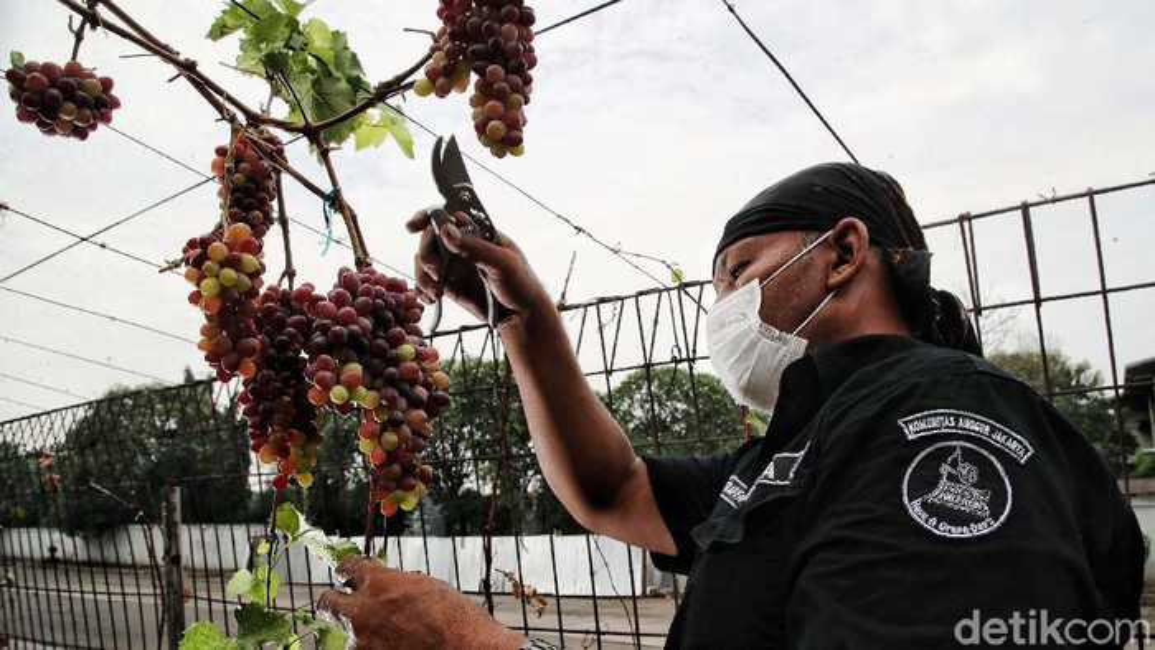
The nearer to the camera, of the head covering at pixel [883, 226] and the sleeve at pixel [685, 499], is the head covering.
